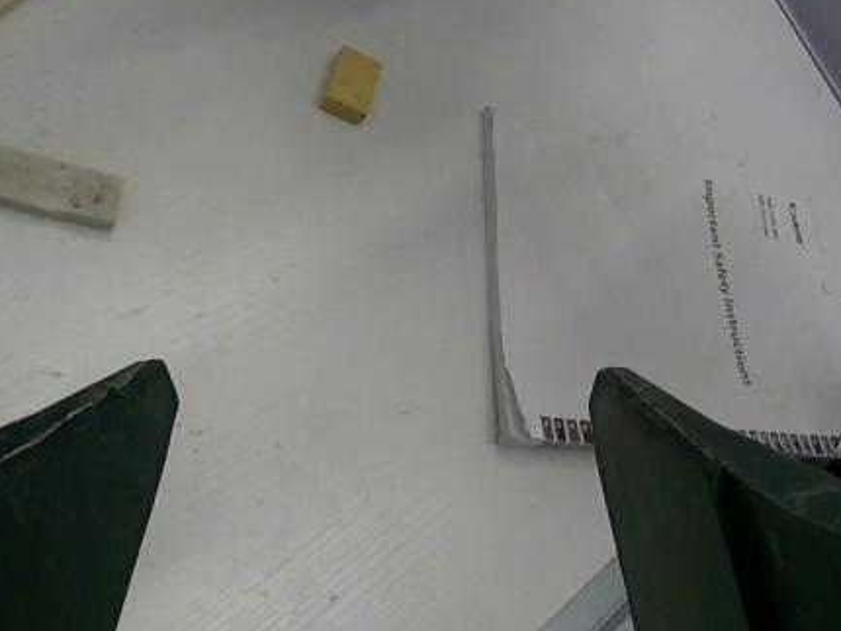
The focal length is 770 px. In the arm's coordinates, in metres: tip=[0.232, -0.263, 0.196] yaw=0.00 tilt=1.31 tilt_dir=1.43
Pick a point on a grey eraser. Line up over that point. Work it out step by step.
Grey eraser: at (42, 186)
Spot straight below the gripper: (179, 494)
Offset right in the image ≈ -0.068 m
Offset up in the image ≈ 0.109 m
Image right, in the arm's axes = (cos(yaw), sin(yaw)) = (cos(0.00), sin(0.00)) = (1.000, 0.000)
Image up, in the arm's axes = (-sin(yaw), cos(yaw)) = (0.000, 1.000)
Move = offset right × image right + offset up × image up = -0.068 × (1.000, 0.000) + 0.109 × (0.000, 1.000) = (-0.068, 0.109) m
Target = tip + move = (0.232, -0.263) + (-0.068, 0.109) = (0.164, -0.154) m
Distance to move = √((-0.068)² + 0.109²) = 0.128 m
Lined up before the move (within 0.02 m)? 0.128 ≥ 0.02, so no
